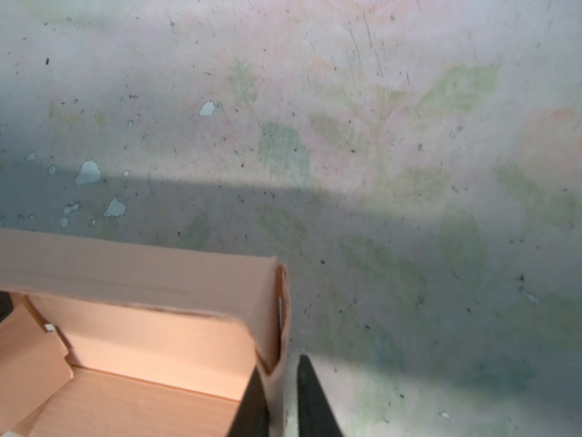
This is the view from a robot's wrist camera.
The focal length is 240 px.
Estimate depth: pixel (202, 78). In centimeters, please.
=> 18.3 centimeters.
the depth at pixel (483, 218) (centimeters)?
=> 15.3 centimeters.
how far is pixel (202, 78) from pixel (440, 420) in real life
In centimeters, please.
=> 25.7 centimeters.
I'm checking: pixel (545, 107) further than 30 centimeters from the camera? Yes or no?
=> No.
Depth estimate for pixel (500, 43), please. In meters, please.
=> 0.169 meters.
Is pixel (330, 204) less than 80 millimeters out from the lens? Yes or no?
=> No.
